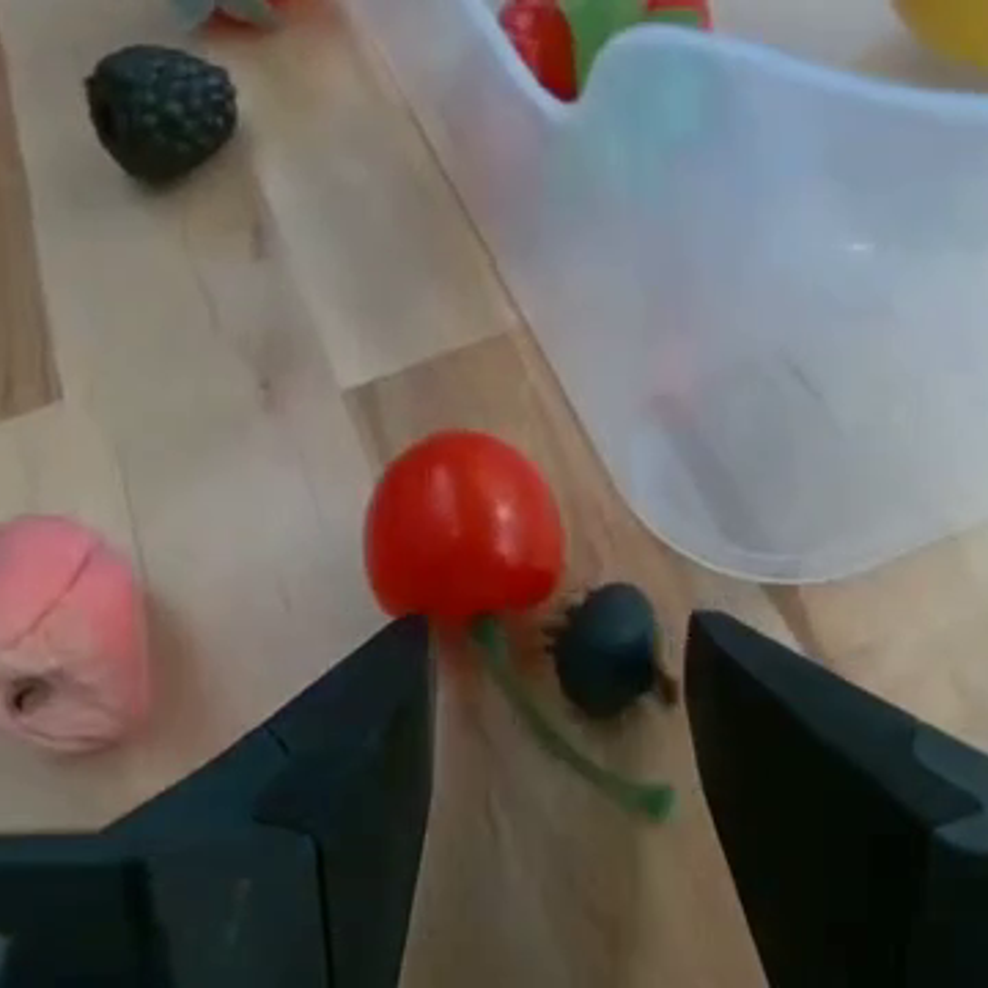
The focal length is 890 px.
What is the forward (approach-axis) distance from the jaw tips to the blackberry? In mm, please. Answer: The blackberry: 81 mm.
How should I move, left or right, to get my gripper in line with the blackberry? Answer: Left, judging by the image.
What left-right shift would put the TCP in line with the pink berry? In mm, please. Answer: Best guess: 61 mm left.
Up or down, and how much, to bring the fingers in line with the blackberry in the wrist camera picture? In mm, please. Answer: 64 mm up.
